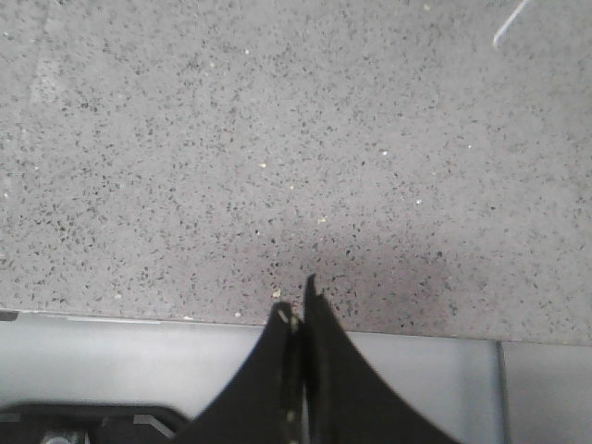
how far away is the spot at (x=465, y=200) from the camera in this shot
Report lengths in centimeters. 26.8
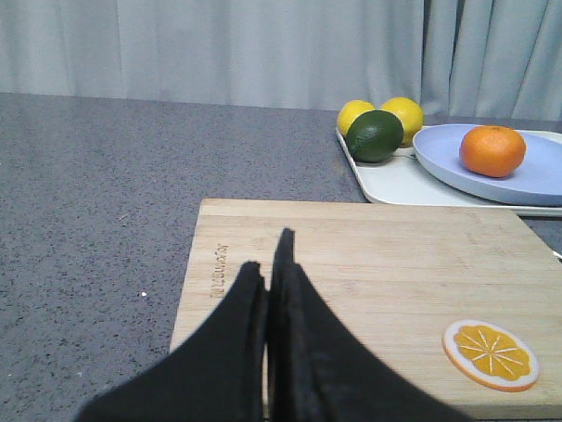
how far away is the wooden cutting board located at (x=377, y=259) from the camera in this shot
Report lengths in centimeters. 39.6
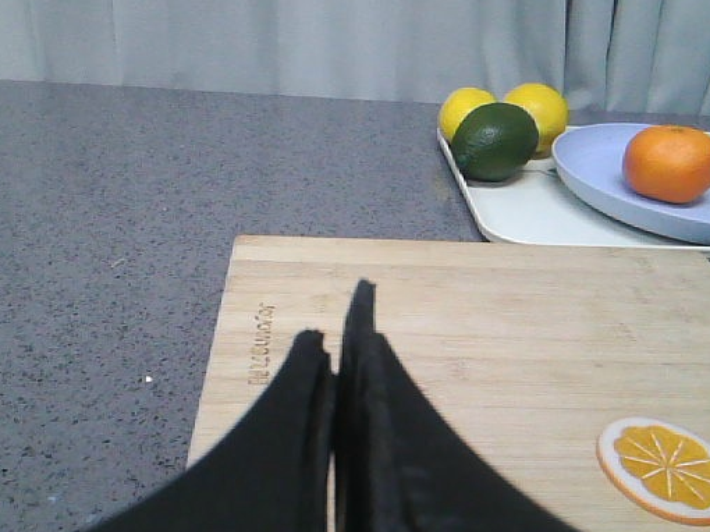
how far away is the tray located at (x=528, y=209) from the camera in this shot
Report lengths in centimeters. 57.5
